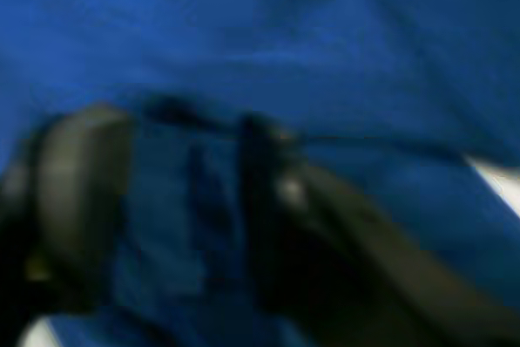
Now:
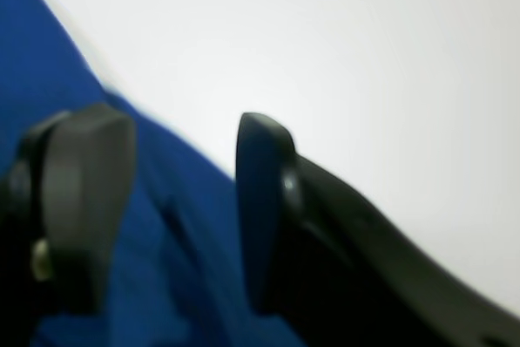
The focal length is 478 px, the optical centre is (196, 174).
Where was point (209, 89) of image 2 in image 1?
out of view
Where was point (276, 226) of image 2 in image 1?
on the gripper
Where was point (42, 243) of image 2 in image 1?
on the gripper
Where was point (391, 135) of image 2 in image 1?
out of view
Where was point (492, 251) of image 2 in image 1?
out of view
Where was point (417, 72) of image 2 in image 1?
out of view
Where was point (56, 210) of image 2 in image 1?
on the gripper
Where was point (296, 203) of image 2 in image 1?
on the gripper
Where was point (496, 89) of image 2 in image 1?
out of view
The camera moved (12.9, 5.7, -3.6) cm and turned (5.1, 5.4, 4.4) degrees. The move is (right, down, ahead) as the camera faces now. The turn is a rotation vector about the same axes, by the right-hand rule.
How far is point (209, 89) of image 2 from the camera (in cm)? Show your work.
Match in image 1: out of view, so can't triangulate
Depth by eye ≈ 20.5 cm
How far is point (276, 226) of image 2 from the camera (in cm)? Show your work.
Match in image 1: it moves with the camera, so can't triangulate
Depth by eye ≈ 8.7 cm
